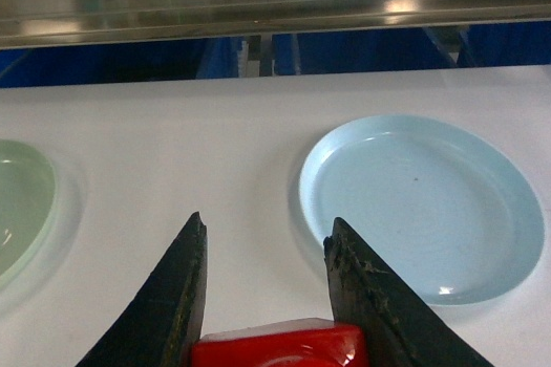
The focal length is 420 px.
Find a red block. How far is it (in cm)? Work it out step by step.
Position in the image: (277, 350)
Edges: (192, 350), (366, 350)
Size in the image = 366 - 192 = 174 px
True size ≈ 3.1 cm
Depth = focal length × true size / size in the image = 420 × 3.1 / 174 = 7.5 cm
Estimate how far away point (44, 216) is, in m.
0.377
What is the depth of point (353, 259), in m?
0.080
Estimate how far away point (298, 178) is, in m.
0.392
